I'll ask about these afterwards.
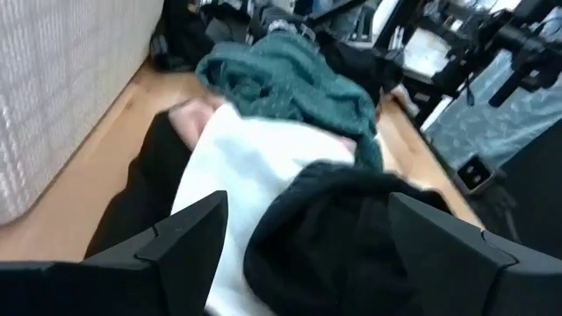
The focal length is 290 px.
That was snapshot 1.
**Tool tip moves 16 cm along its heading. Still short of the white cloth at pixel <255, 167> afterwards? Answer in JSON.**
{"estimate": false}

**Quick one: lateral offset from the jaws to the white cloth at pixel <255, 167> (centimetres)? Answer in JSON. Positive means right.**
{"right_cm": -3.0}

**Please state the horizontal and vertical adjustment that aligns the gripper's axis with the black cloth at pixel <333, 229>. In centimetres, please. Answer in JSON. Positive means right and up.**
{"right_cm": 2.2, "up_cm": -4.8}

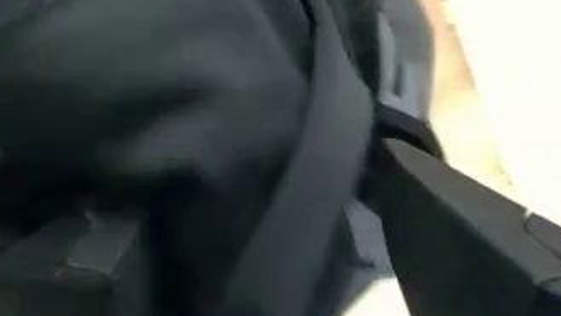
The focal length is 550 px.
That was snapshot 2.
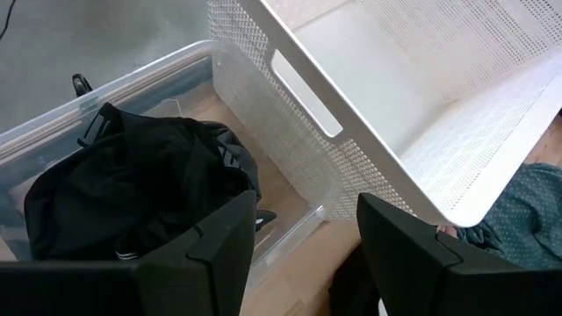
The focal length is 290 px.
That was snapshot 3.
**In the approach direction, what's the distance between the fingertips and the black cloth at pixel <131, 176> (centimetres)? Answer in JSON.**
{"estimate_cm": 8.2}

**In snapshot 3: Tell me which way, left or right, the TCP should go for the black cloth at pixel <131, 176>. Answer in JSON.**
{"estimate": "left"}

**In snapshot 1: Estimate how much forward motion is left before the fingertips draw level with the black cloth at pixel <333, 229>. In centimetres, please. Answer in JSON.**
{"estimate_cm": 5.9}

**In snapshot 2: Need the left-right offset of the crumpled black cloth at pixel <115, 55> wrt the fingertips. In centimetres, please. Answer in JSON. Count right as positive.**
{"right_cm": -2.4}

